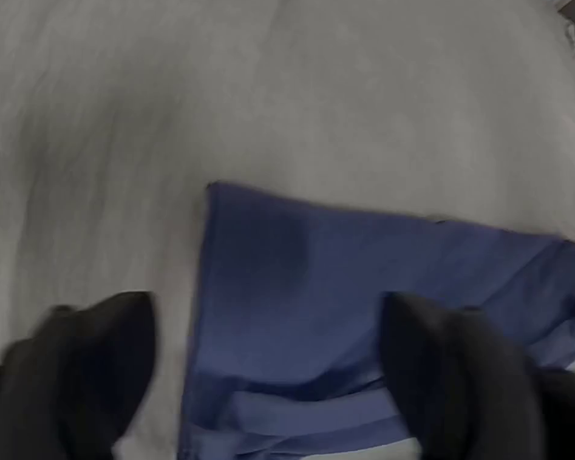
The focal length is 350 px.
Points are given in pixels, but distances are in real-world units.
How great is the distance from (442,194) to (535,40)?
60.1cm

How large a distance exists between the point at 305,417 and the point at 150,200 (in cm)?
14.0

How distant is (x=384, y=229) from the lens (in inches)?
8.58

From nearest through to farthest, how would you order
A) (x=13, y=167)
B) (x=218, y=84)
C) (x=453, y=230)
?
(x=13, y=167) → (x=218, y=84) → (x=453, y=230)

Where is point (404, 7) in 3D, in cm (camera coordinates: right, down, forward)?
(13.0, -22.9, 29.9)

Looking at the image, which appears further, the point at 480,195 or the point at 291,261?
the point at 480,195

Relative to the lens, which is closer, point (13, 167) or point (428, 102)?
point (13, 167)

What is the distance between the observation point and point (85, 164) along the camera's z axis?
149 millimetres

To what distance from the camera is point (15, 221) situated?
5.11 inches

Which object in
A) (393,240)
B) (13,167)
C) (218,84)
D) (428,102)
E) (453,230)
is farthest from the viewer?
(428,102)

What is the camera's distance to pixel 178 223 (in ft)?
0.551

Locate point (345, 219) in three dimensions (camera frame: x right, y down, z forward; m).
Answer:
(0.035, -0.006, 0.207)

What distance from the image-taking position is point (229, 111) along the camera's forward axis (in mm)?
190

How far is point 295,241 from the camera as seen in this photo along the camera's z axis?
0.188 m

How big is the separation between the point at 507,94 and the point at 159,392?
19.00 inches

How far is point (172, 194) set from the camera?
0.168m

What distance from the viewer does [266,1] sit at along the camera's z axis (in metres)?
0.216

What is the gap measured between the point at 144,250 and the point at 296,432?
4.86 inches

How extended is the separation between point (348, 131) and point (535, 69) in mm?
513

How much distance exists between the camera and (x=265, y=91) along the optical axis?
7.99 inches

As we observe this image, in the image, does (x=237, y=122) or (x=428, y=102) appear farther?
(x=428, y=102)

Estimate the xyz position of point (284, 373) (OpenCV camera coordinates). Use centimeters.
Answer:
(-0.1, 7.6, 17.5)
